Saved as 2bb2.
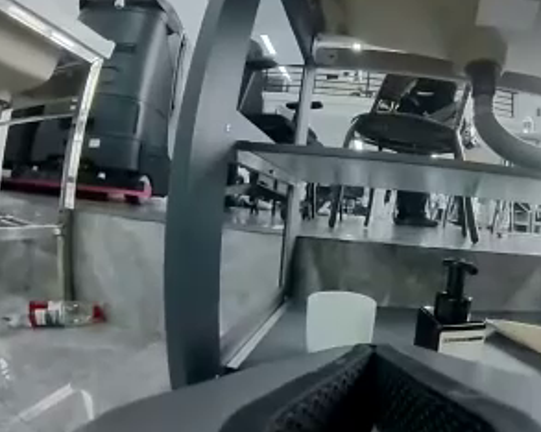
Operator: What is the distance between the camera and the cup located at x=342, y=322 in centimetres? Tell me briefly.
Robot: Approximately 29 cm.
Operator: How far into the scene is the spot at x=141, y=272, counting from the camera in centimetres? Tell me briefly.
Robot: It's 72 cm away.
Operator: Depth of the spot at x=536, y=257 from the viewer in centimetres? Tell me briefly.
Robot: Depth: 42 cm.
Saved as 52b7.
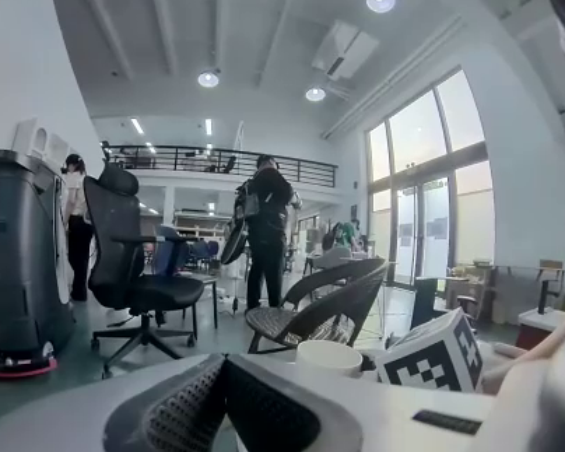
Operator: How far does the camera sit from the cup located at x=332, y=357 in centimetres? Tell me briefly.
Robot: It's 25 cm away.
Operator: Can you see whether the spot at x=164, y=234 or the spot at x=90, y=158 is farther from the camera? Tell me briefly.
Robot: My answer is the spot at x=90, y=158.
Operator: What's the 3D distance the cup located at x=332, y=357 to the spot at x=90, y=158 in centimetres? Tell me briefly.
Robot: That's roughly 388 cm.
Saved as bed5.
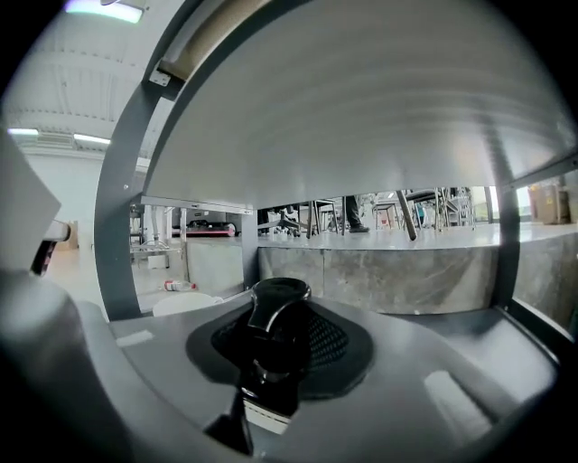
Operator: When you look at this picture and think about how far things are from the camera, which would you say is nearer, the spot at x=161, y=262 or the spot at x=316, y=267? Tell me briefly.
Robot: The nearer one is the spot at x=316, y=267.
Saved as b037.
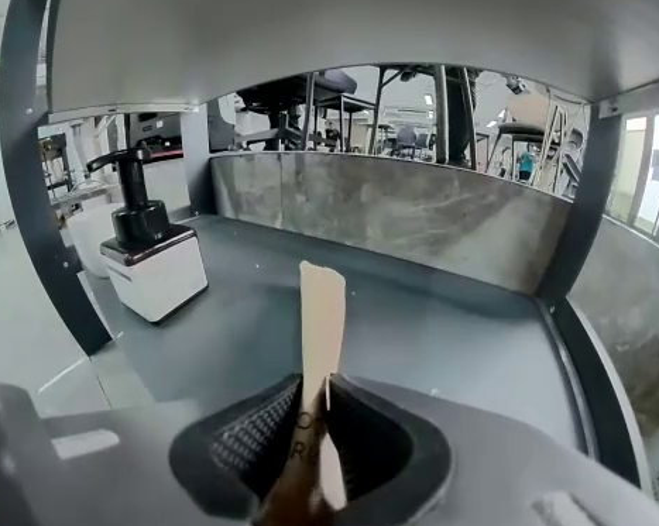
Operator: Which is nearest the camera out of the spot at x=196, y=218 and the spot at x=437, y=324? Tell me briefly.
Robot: The spot at x=437, y=324, it seems.
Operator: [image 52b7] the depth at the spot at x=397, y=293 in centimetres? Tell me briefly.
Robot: It's 426 cm away.
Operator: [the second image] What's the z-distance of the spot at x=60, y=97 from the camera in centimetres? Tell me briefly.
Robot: Somewhere near 153 cm.
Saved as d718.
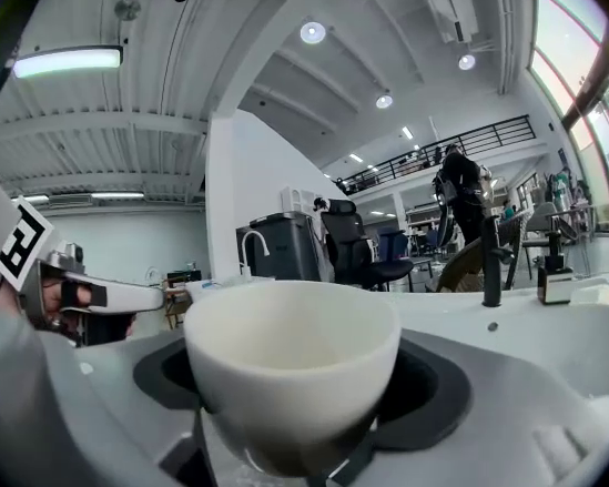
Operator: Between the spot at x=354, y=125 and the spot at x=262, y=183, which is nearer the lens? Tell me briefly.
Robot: That would be the spot at x=262, y=183.
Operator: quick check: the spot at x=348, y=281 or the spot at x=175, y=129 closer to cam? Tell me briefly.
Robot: The spot at x=348, y=281, it seems.
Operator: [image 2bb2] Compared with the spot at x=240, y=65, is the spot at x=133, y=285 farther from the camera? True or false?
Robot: True.
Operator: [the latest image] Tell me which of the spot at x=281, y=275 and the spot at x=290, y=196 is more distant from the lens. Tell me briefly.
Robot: The spot at x=290, y=196 is the farther one.
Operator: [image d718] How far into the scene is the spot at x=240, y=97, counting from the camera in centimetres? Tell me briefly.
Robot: About 134 cm from the camera.
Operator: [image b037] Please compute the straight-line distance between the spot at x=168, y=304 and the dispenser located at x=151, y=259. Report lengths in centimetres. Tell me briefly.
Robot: Around 4 cm, point to point.
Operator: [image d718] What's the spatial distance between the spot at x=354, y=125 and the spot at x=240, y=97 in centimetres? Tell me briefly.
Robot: 598 cm
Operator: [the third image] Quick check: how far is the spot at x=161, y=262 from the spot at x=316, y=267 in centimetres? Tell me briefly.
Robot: I get 157 cm.
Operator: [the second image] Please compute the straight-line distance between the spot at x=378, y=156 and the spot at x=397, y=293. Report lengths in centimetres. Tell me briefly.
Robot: About 358 cm apart.
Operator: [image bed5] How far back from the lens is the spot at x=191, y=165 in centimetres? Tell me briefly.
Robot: Somewhere near 12 cm.
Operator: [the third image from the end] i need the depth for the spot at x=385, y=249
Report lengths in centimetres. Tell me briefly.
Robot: Roughly 24 cm.
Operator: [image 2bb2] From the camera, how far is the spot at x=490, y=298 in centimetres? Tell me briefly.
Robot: About 46 cm from the camera.
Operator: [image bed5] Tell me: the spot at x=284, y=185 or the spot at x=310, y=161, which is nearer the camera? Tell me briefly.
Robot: The spot at x=310, y=161, I think.
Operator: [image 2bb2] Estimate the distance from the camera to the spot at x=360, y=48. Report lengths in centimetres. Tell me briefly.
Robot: It's roughly 52 cm from the lens.
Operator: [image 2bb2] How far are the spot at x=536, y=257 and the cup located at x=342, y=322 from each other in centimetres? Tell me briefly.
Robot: Approximately 51 cm.
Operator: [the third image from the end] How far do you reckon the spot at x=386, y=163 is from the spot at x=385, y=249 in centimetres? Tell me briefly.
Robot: Around 20 cm, point to point.
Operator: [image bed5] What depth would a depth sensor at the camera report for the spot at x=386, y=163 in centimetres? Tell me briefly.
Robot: Roughly 12 cm from the viewpoint.
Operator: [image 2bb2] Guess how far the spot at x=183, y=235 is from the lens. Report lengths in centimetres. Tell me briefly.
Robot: Somewhere near 23 cm.
